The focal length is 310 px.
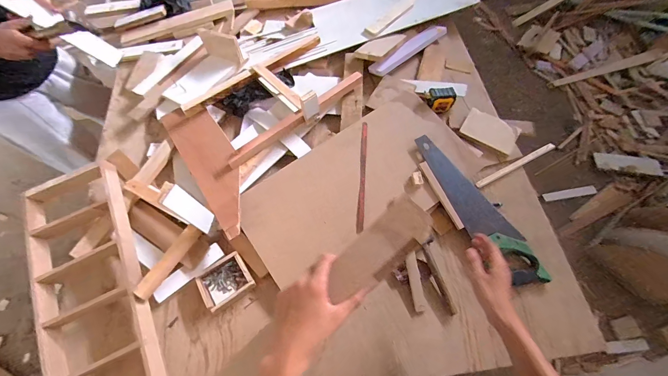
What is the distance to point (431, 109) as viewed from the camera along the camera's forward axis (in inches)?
33.97

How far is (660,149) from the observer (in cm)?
186.0

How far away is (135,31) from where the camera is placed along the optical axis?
109.9 centimetres

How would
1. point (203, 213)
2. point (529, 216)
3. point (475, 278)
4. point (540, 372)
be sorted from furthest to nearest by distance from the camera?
1. point (529, 216)
2. point (203, 213)
3. point (475, 278)
4. point (540, 372)

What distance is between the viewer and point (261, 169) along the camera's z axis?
843 mm

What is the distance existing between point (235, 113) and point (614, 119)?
6.474ft

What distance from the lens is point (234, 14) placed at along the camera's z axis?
113.1 cm

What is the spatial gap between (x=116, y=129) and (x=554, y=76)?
230.9 cm

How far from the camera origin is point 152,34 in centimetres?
110.7

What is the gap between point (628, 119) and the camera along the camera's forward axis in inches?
70.28

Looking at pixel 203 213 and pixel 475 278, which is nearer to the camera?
pixel 475 278

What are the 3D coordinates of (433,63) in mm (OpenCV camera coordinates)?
(317, -397, 992)

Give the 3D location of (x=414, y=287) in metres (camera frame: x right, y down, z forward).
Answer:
(0.186, 0.232, 0.722)

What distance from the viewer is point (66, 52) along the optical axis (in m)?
1.134

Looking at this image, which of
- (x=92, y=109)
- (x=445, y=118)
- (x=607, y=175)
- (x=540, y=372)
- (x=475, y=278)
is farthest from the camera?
(x=607, y=175)

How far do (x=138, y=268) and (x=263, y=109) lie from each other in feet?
1.756

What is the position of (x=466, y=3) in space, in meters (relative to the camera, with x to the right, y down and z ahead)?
(0.436, -0.607, 1.025)

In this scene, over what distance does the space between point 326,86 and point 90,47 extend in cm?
72.0

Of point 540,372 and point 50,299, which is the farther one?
point 50,299

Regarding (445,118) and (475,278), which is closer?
(475,278)

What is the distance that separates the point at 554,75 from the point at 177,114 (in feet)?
6.934

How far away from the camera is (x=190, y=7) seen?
114.2 centimetres

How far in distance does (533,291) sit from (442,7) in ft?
2.973
